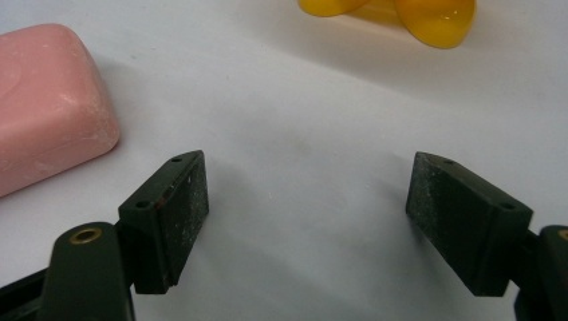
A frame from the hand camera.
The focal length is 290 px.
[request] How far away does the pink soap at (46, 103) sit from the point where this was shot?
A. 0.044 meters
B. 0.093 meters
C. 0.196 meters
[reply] B
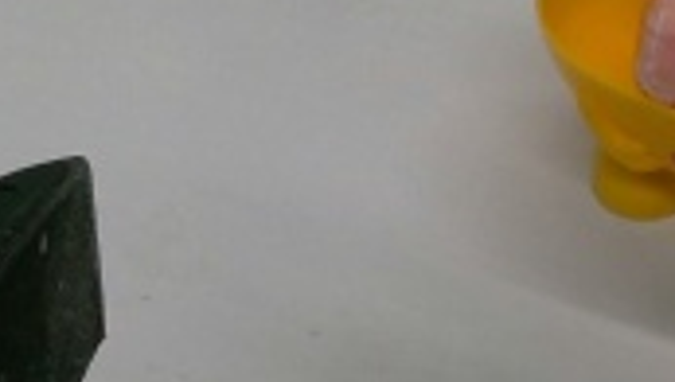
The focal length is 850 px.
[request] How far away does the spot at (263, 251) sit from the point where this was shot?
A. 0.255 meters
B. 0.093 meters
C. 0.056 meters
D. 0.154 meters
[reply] A
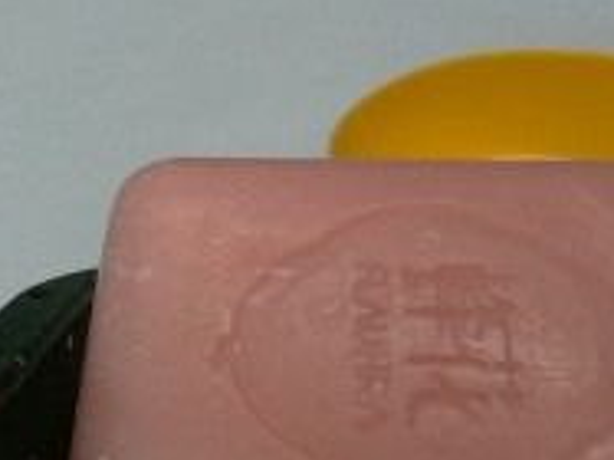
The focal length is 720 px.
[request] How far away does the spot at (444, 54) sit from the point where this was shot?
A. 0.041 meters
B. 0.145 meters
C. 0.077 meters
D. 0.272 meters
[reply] D
